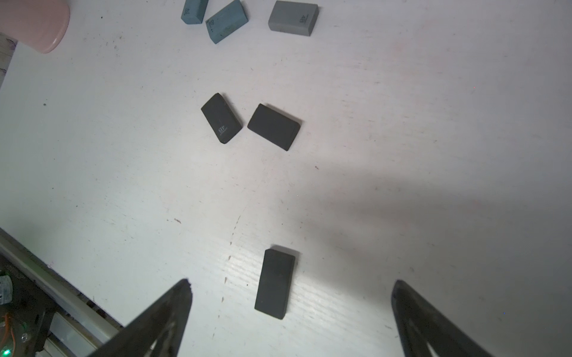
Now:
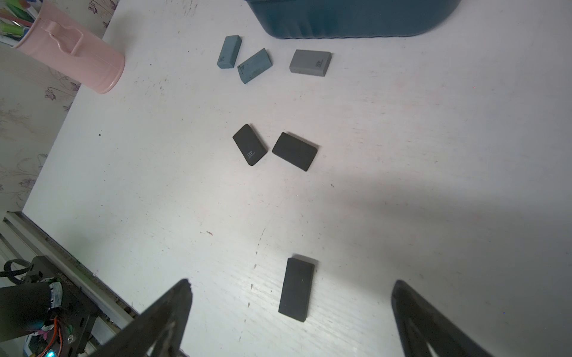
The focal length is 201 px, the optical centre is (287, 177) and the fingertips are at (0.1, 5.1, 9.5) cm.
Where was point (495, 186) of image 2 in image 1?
[498, 170]
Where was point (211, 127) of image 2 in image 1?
[176, 96]
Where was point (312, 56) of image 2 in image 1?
[295, 9]
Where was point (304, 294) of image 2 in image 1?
[283, 290]
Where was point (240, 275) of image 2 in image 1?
[212, 268]
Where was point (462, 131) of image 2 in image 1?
[465, 106]
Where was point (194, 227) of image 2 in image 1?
[160, 213]
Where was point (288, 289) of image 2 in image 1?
[265, 283]
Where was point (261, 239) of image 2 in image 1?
[235, 227]
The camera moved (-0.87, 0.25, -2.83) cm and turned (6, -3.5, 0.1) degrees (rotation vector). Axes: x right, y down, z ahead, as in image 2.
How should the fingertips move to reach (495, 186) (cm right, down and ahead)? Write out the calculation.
Same point in image 1: (498, 170)
Lens distortion: small
With the camera's turn undone = (498, 170) rotated by (-6, 3.5, -0.1) degrees = (526, 191)
Shift in x = 526 - 495 = 31 px
Pixels from centre = 526 - 287 = 239 px
Depth = (focal length * move right - pixels from centre * move ahead) / shift = (201 * (-0.87) - 239 * (-2.83)) / 31 = (-174.87 - (-676.37)) / 31 = 501.5 / 31 = 16.2 cm
Right of the camera = (x - centre x) * depth / focal length = (495 - 287) * 16.2 / 201 = 16.8 cm
Down from the camera = (y - centre y) * depth / focal length = (186 - 177) * 16.2 / 201 = 0.7 cm
From the fingertips = (right, down, depth) - fingertips = (16.8, 0.7, 16.2) - (0.1, 5.1, 9.5) = (16.7, -4.4, 6.7) cm
Between the fingers? no
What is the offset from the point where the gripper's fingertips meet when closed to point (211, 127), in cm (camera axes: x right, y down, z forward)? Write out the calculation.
Same point in image 1: (176, 96)
Lens distortion: small
With the camera's turn undone = (176, 96) rotated by (-6, 3.5, -0.1) degrees = (195, 122)
Shift in x = 195 - 211 = -16 px
Pixels from centre = 195 - 287 = -92 px
Depth = (focal length * move right - pixels from centre * move ahead) / shift = (201 * (-0.87) - (-92) * (-2.83)) / (-16) = (-174.87 - 260.36) / (-16) = -435.23 / (-16) = 27.2 cm
Right of the camera: about -10.4 cm
Down from the camera: about -6.4 cm
From the fingertips = (right, down, depth) - fingertips = (-10.4, -6.4, 27.2) - (0.1, 5.1, 9.5) = (-10.5, -11.5, 17.7) cm
Between the fingers? no
